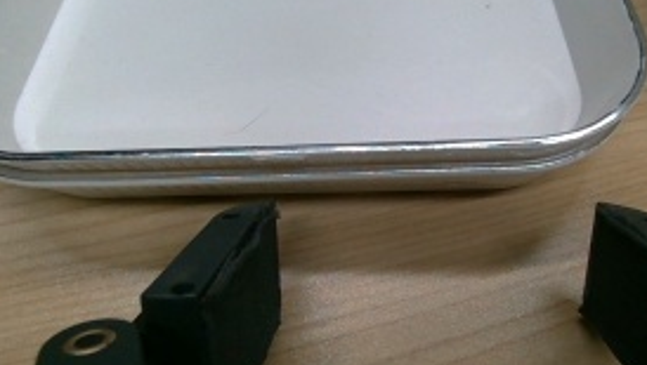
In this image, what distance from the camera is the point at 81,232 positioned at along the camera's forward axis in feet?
0.40

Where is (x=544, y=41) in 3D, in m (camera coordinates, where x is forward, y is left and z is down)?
(0.135, -0.060, -0.039)

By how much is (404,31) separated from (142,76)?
0.07 m

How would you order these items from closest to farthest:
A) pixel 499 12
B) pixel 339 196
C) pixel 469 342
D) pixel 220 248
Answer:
pixel 220 248 < pixel 469 342 < pixel 339 196 < pixel 499 12

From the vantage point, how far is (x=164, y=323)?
65 mm

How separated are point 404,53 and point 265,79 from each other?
0.123 feet

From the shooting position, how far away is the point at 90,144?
0.13 meters

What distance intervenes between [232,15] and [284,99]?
0.118ft

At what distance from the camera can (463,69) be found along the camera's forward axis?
133 mm

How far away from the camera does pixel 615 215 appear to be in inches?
3.15

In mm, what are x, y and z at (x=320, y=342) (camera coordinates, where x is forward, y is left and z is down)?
(101, 0, 32)

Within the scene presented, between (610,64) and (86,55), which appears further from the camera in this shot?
(86,55)

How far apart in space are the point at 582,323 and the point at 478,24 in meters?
0.09

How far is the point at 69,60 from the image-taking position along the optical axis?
0.15 metres

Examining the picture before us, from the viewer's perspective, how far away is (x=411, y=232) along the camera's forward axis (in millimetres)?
113

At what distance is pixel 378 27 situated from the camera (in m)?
0.14

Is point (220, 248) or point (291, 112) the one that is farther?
point (291, 112)
